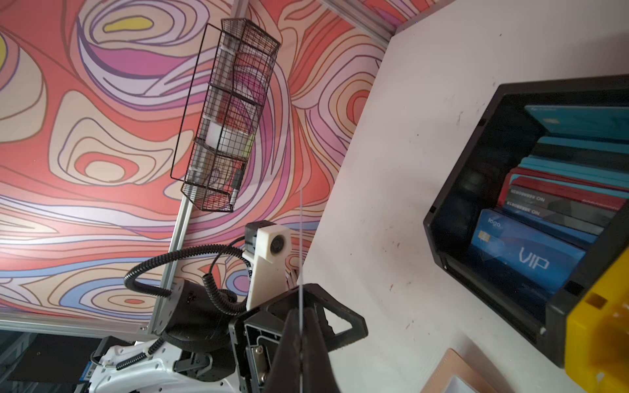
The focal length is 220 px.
the depth at the spot at (x=430, y=306)? Answer in inches. No need to be exact. 11
Is the spot at (x=529, y=97) less than 3.7 in from the camera? No
Which one is more in the foreground, the spot at (x=530, y=317) or the spot at (x=320, y=143)? spot at (x=530, y=317)
Can you tell me which is farther away, the spot at (x=319, y=366) or the spot at (x=532, y=247)? spot at (x=532, y=247)
How far does the spot at (x=196, y=292) lie from the point of view of this shot? Answer in inches. No need to be exact. 10
Estimate the true distance between the spot at (x=532, y=247) and the spot at (x=319, y=366). Answer in inches. No need to be exact. 9
